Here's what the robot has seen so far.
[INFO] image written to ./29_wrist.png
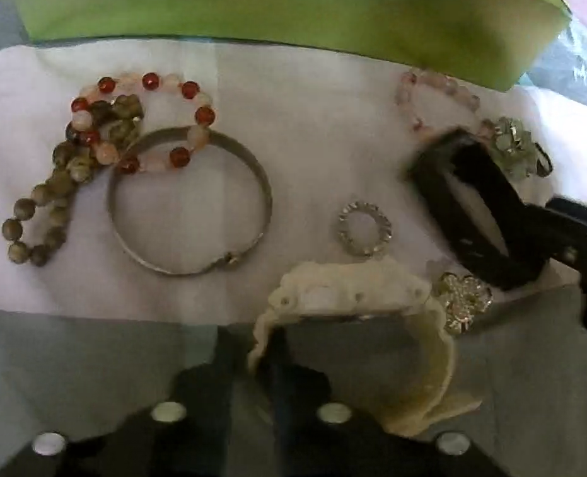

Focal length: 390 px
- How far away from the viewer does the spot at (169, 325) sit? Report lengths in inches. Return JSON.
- {"result_in": 4.9}
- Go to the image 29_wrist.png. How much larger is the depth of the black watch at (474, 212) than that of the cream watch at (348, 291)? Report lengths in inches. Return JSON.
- {"result_in": 2.1}
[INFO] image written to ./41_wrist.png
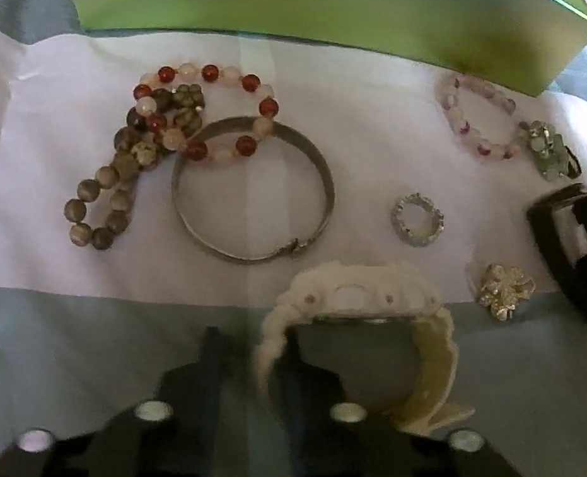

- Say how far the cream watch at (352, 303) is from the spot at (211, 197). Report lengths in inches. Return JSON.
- {"result_in": 2.7}
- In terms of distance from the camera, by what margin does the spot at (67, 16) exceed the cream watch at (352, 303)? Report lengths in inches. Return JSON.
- {"result_in": 2.1}
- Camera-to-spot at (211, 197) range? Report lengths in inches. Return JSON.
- {"result_in": 5.6}
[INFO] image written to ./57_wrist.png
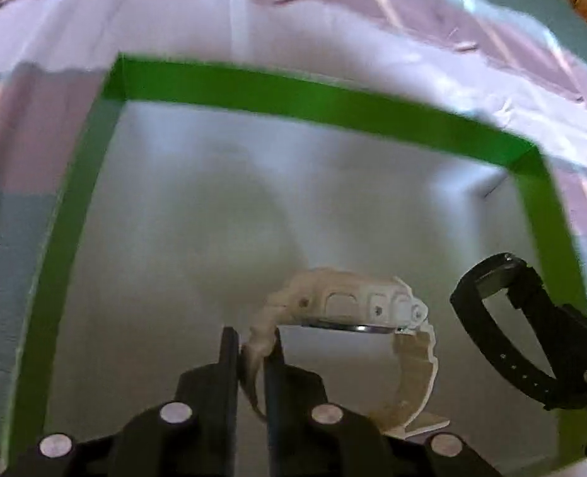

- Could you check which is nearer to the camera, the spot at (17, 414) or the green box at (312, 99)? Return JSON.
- {"result": "spot at (17, 414)"}
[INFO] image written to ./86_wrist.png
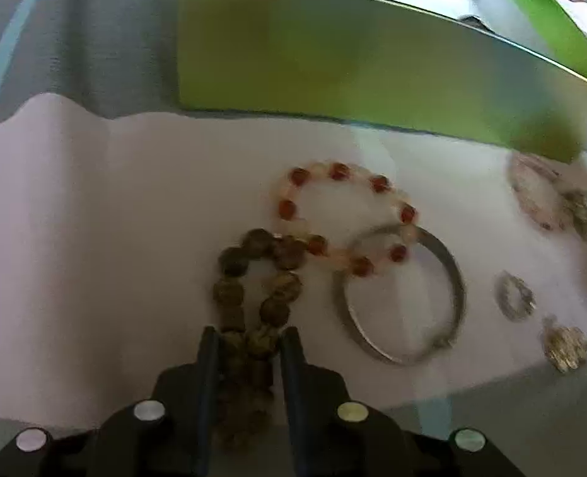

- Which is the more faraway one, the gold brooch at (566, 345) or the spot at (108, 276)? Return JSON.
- {"result": "gold brooch at (566, 345)"}
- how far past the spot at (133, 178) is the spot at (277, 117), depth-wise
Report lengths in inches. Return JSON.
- {"result_in": 1.2}
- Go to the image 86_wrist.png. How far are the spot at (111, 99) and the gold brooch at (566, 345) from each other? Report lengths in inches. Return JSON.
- {"result_in": 10.5}
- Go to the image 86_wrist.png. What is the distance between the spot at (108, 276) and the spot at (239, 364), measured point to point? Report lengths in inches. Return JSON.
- {"result_in": 2.2}
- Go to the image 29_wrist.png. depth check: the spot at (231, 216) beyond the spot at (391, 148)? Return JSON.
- {"result": false}
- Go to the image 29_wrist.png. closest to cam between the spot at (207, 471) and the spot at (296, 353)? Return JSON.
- {"result": "spot at (207, 471)"}
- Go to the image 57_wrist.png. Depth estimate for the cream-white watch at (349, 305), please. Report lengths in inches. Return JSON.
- {"result_in": 4.2}
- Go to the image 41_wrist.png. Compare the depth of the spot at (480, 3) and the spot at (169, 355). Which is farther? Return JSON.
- {"result": "spot at (480, 3)"}
